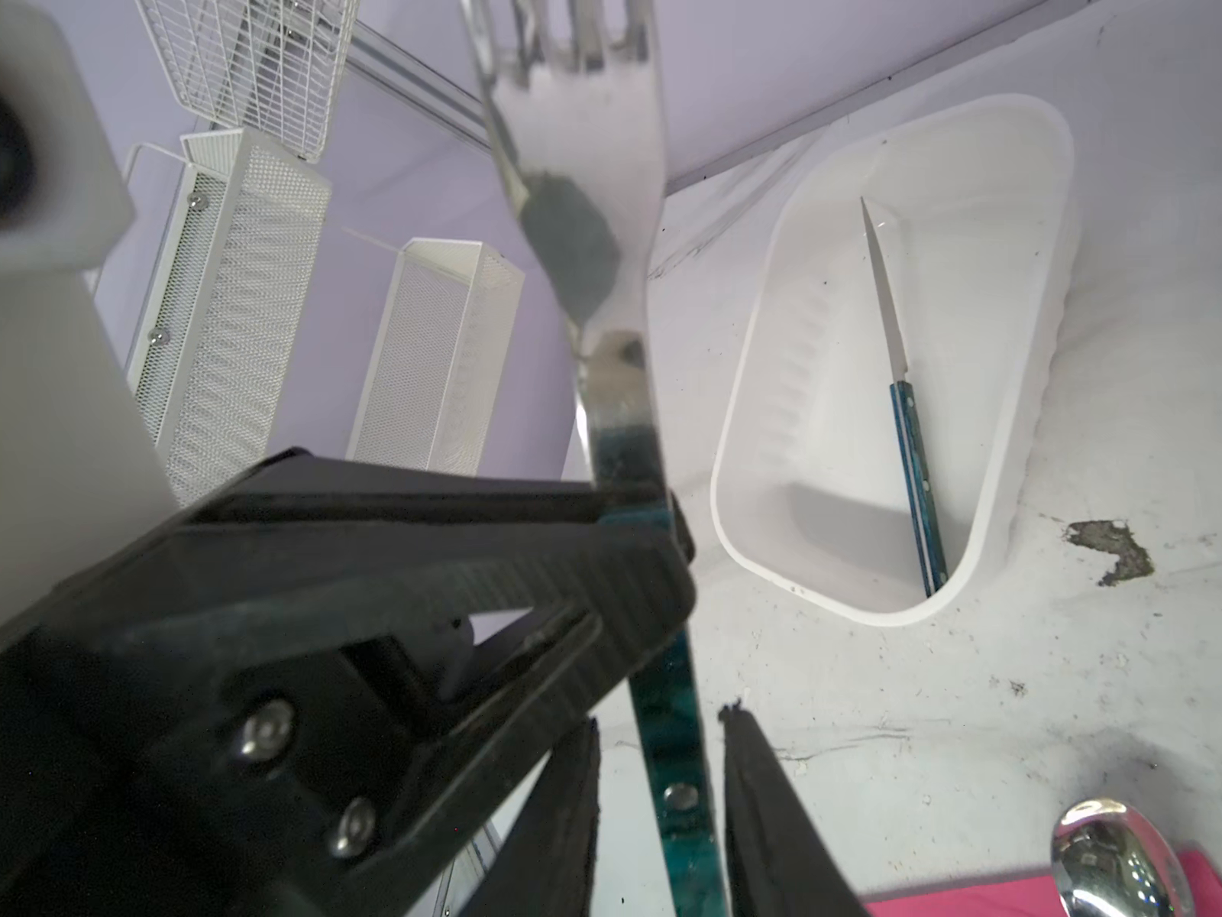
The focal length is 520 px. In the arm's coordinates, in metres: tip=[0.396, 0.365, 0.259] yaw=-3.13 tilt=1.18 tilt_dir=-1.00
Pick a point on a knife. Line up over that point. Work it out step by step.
Knife: pixel (913, 444)
Spot straight below the gripper: (647, 737)
Offset right in the image ~ -0.032 m (measured in the arm's xy plane; from this camera angle, the point appears right of the landing spot)
Offset up in the image ~ 0.125 m
Image right, in the arm's axes = (cos(yaw), sin(yaw)) = (cos(-3.13), sin(-3.13)) = (-1.000, -0.012)
Image up, in the arm's axes = (-sin(yaw), cos(yaw)) = (0.012, -1.000)
Move = offset right * image right + offset up * image up = -0.032 * (-1.000, -0.012) + 0.125 * (0.012, -1.000) = (0.034, -0.125) m
Target = tip + move = (0.396, 0.365) + (0.034, -0.125) = (0.430, 0.240) m
Length of the move = sqrt(0.034**2 + (-0.125)**2) = 0.130 m
Lined up already (within 0.02 m)? 0.130 >= 0.02, so no
